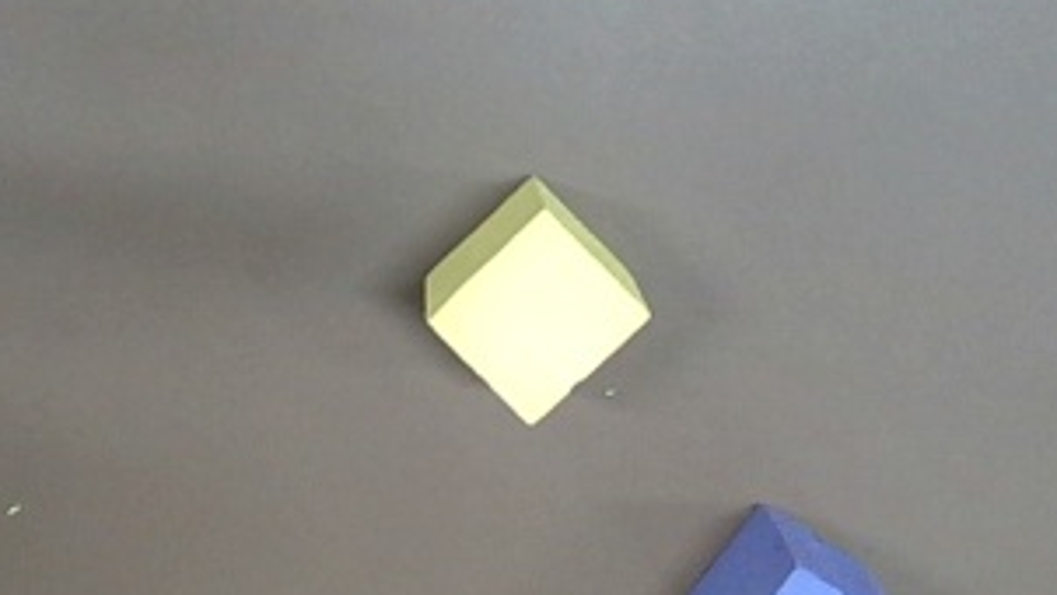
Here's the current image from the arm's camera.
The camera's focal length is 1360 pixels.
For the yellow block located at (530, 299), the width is 0.065 m.
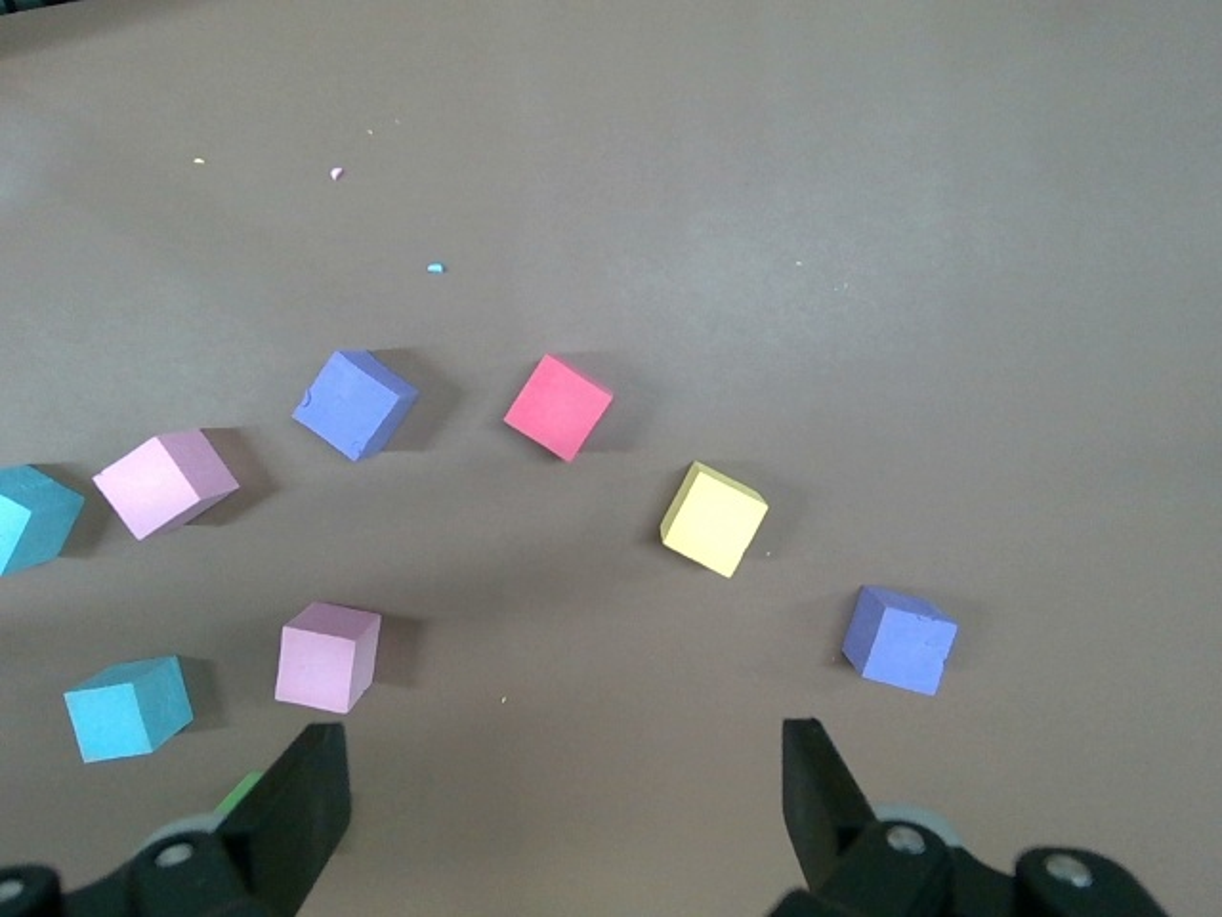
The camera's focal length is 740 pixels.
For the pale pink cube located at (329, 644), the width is 0.073 m.
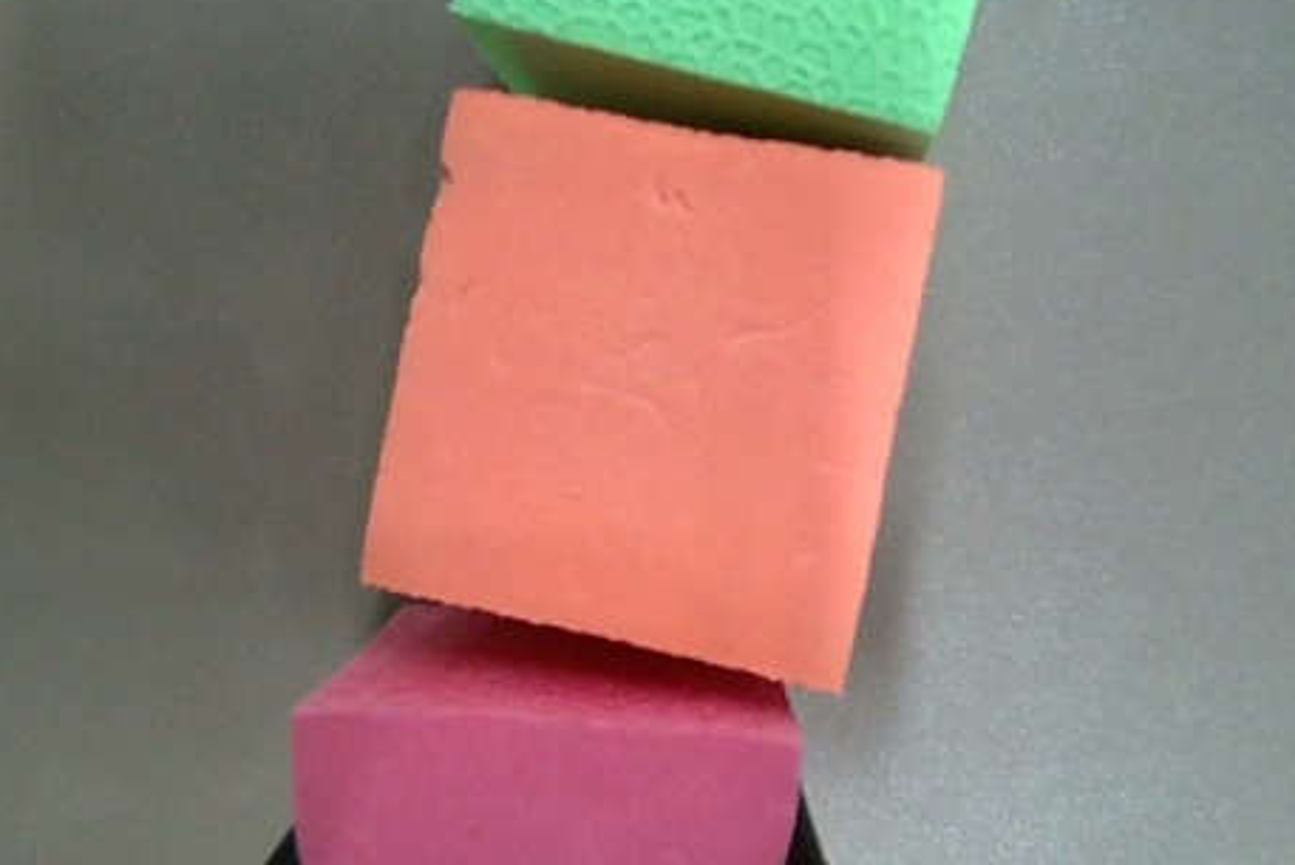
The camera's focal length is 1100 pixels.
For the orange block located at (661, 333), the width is 0.058 m.
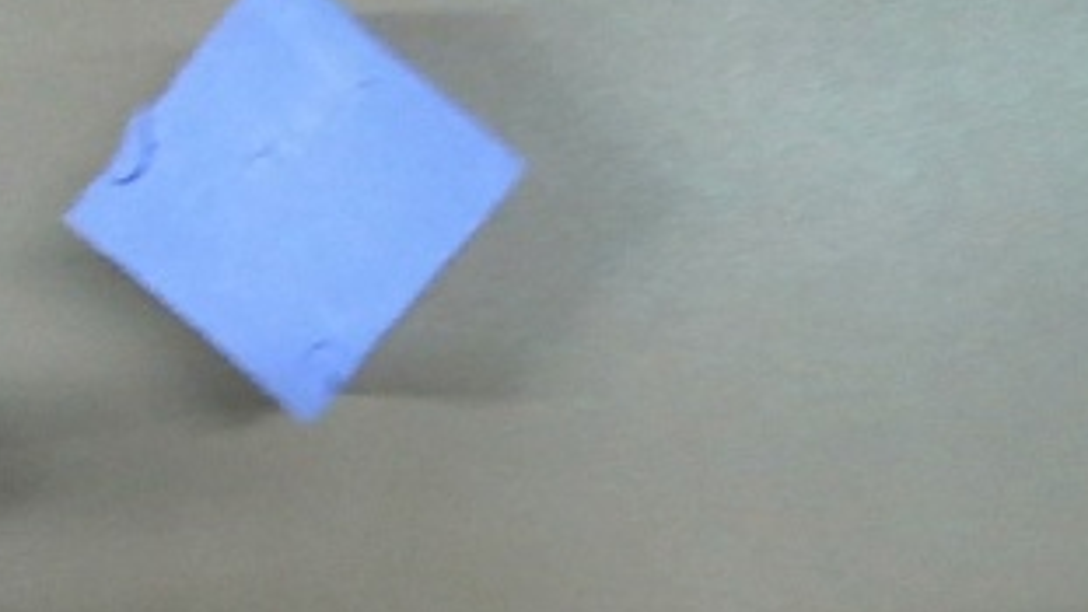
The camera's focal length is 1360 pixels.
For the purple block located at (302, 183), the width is 0.058 m.
